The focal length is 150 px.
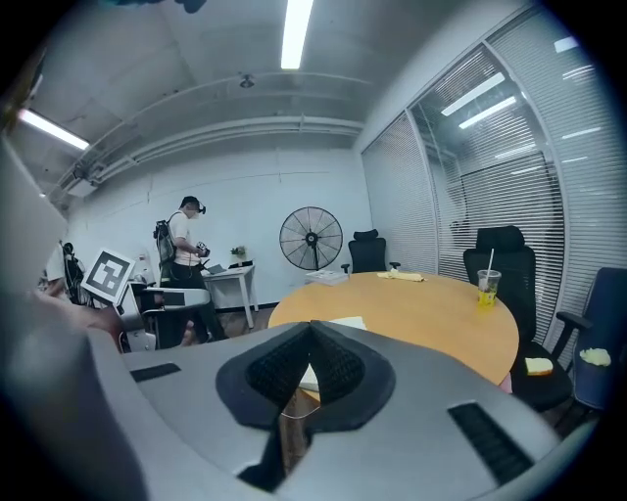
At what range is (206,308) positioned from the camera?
1294mm

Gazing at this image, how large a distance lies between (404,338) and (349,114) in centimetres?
321.2

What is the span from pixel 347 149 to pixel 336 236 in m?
1.822

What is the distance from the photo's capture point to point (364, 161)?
6.878ft

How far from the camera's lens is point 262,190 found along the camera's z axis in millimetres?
2147

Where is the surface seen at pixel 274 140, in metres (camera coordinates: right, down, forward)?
(-0.641, -1.815, 2.151)

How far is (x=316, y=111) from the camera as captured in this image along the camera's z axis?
204.7 centimetres

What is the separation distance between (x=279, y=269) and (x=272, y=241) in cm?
44.8

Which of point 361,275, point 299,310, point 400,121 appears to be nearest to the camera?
point 299,310

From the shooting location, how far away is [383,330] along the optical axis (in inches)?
15.32

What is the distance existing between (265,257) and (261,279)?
0.345 meters

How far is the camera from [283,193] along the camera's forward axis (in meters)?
2.207

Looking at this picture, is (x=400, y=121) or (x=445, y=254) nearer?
(x=445, y=254)

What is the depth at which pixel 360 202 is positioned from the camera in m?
2.345

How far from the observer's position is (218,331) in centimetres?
134.1

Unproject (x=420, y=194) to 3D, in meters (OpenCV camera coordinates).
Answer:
(1.097, -0.539, 1.260)

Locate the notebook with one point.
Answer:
(343, 322)

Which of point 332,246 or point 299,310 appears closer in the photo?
point 299,310
